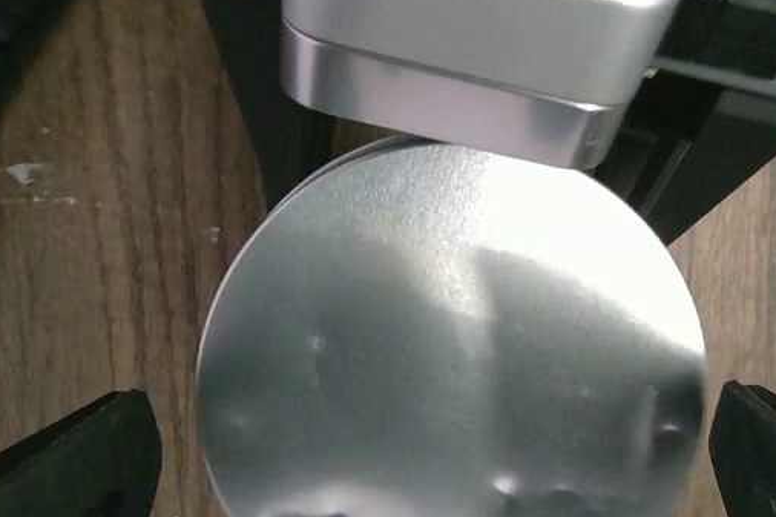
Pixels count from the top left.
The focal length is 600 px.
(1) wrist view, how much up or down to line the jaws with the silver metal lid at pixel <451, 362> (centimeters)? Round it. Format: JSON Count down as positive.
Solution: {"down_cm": -1}
